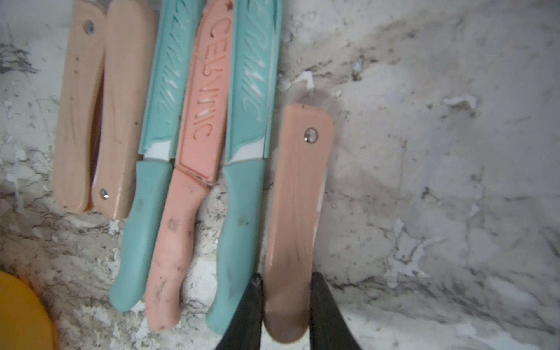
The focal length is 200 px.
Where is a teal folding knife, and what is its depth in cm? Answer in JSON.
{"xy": [257, 15], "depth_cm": 7.6}
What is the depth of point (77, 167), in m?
0.101
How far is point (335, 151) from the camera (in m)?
0.087
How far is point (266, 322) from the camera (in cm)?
8.0
